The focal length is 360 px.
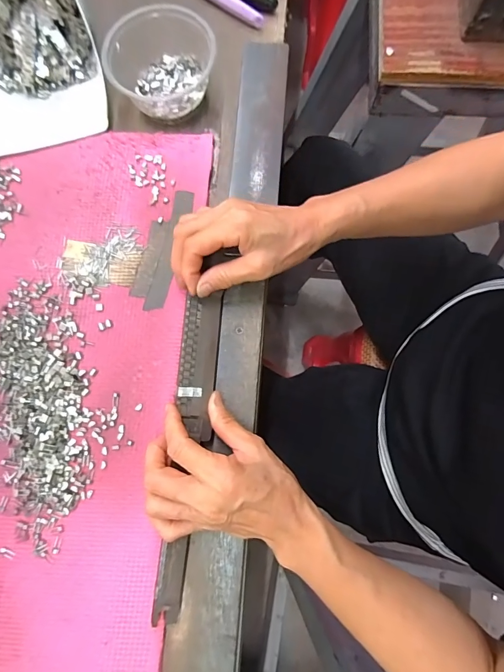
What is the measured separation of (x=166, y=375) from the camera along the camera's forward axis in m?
0.323

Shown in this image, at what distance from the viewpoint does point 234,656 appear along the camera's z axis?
0.942 ft

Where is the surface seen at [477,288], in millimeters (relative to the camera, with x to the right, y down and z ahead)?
(287, -60, 455)

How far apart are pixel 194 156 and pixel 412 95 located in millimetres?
303

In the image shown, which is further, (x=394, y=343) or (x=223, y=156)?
(x=394, y=343)

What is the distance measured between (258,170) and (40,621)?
1.456 feet

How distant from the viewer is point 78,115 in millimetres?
378

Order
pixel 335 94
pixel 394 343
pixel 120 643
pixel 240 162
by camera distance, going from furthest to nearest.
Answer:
1. pixel 335 94
2. pixel 394 343
3. pixel 240 162
4. pixel 120 643

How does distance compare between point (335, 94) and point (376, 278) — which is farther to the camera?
point (335, 94)

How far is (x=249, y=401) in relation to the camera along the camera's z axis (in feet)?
1.070

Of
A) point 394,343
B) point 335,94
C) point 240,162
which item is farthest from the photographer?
point 335,94

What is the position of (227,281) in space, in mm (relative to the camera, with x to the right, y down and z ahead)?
(-21, -47, 305)

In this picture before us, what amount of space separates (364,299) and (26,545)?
0.534 meters

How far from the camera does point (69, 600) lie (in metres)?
0.290

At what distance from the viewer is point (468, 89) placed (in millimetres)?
442

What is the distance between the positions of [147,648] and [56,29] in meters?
0.580

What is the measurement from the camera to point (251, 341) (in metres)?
0.338

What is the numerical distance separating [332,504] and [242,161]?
0.433 metres

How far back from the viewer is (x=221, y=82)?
1.233 feet

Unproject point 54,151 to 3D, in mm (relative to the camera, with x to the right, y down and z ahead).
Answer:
(-205, -192, 371)

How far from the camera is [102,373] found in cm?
32.4

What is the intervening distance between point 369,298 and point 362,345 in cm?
7.8

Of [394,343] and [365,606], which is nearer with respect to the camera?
[365,606]
